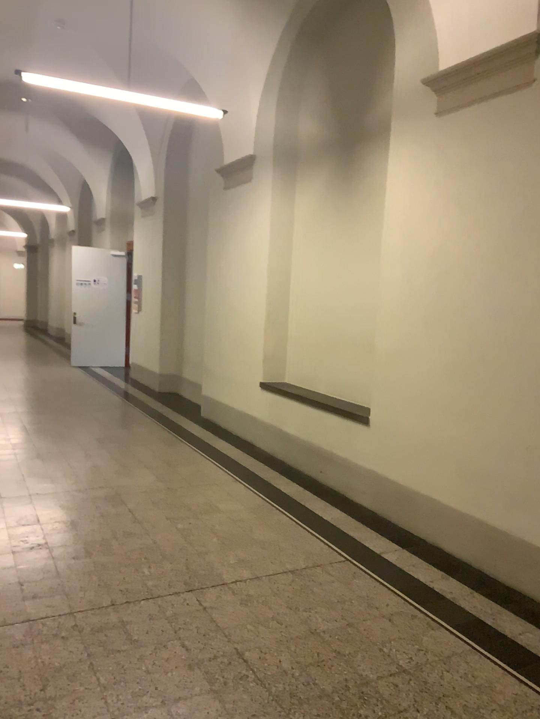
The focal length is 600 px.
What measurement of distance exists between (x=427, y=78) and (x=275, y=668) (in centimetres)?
358

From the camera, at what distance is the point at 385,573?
3.46m

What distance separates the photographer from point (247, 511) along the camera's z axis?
434 centimetres

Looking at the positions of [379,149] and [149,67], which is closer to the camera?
[379,149]

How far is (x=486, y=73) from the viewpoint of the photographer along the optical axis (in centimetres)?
355

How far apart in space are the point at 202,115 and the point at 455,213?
7.06 ft

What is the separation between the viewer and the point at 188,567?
340cm

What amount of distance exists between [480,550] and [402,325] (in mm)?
1573

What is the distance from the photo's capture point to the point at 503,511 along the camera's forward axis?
3479 millimetres

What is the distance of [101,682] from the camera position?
2387 millimetres

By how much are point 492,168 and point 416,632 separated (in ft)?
8.45

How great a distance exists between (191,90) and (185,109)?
35cm

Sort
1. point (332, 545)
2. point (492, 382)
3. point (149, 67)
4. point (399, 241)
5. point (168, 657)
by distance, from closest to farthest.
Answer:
point (168, 657) → point (492, 382) → point (332, 545) → point (399, 241) → point (149, 67)

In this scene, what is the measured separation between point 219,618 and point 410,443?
6.28ft

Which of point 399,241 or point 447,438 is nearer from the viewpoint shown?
point 447,438

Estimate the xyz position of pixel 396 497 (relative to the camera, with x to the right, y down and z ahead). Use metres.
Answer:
(0.93, 1.06, 4.38)

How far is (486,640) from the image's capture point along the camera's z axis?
2811 millimetres

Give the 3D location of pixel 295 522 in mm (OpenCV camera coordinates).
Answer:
(183, 1187, 4176)

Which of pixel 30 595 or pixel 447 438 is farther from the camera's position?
pixel 447 438

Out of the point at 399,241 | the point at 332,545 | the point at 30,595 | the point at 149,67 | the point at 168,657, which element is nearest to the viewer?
the point at 168,657

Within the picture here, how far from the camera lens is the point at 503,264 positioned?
3465mm

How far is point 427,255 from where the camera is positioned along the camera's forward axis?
4.04 metres

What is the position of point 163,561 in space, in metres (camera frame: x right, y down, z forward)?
(-0.61, 1.21, 3.45)
